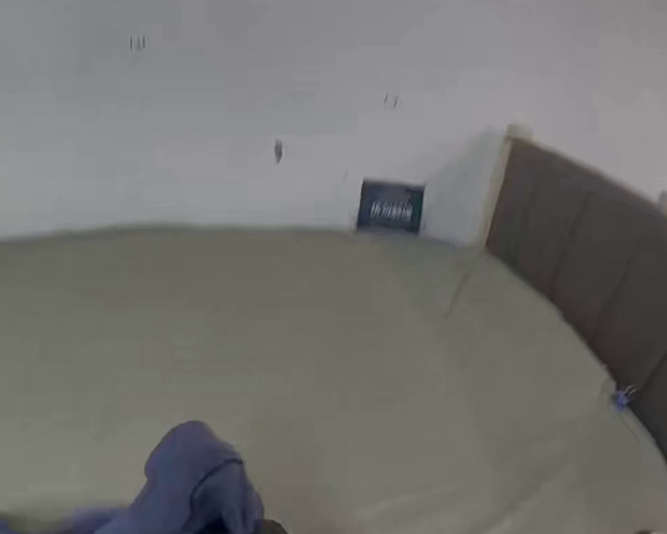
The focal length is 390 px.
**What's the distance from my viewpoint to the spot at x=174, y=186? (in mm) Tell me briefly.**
Estimated at 944 millimeters.

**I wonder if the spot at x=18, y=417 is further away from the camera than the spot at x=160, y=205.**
nope

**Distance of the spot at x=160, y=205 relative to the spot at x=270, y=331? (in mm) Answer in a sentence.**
They're about 557 millimeters apart.

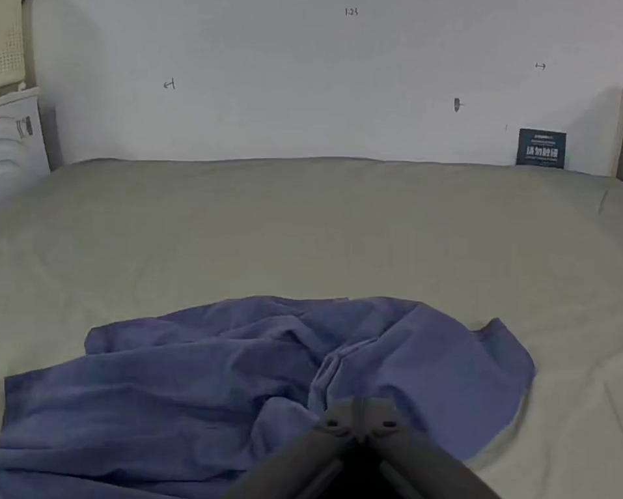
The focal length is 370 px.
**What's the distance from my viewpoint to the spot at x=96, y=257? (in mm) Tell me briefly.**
Estimated at 598 millimeters.

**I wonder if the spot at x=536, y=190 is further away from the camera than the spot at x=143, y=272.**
yep

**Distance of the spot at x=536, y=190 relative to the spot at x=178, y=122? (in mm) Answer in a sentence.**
They're about 1161 millimeters apart.

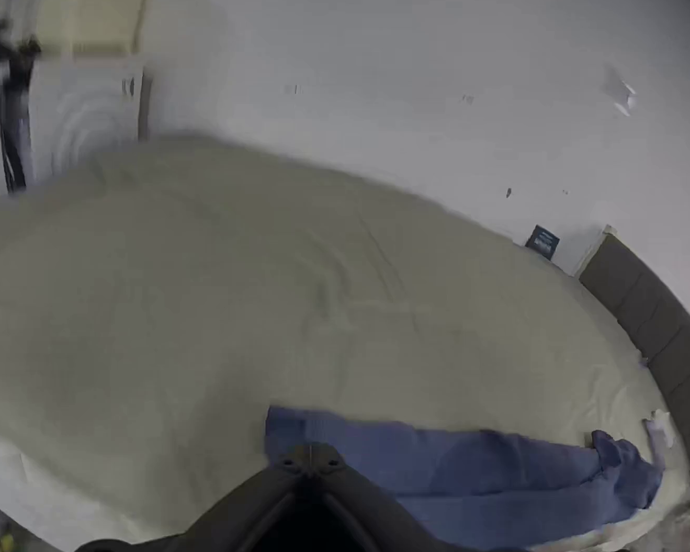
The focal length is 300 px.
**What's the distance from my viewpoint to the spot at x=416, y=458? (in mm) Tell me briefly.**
Estimated at 244 millimeters.

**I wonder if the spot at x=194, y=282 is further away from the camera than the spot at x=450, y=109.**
nope

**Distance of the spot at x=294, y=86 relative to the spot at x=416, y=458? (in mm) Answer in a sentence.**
They're about 1196 millimeters apart.

